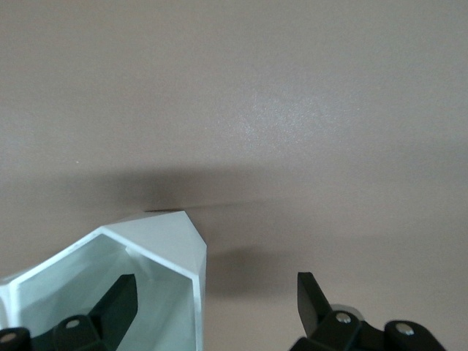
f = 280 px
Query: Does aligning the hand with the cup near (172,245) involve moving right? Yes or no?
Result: no
